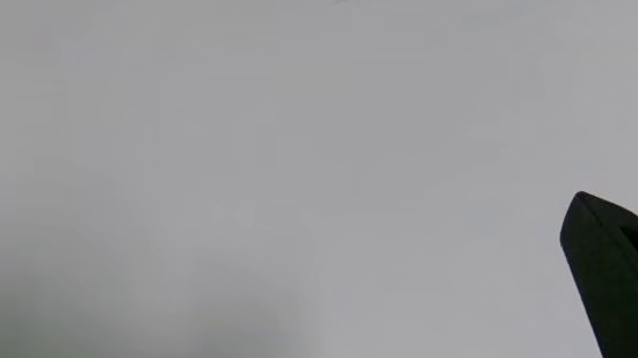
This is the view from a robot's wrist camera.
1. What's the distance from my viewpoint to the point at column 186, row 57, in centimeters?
34.9cm
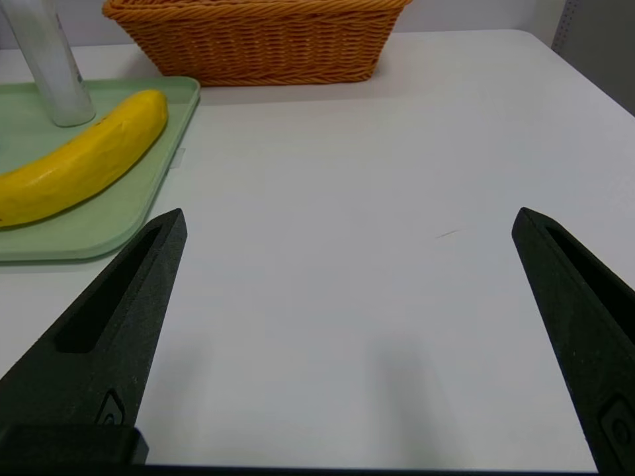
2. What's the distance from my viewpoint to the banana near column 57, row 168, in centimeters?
27.8cm
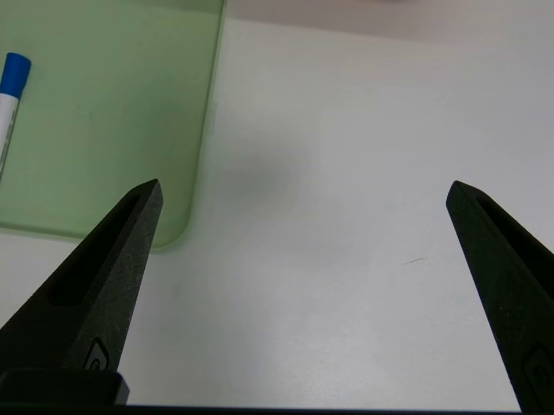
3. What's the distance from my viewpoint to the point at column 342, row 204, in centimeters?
33.8cm
